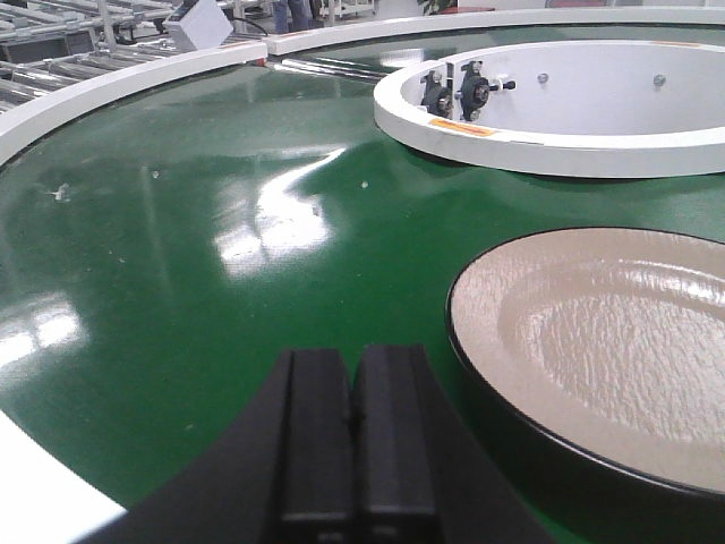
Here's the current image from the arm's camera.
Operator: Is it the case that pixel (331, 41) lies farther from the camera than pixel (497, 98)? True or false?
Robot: True
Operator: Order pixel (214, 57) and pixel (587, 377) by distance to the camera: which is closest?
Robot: Pixel (587, 377)
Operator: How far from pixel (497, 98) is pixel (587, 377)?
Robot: Approximately 0.839 meters
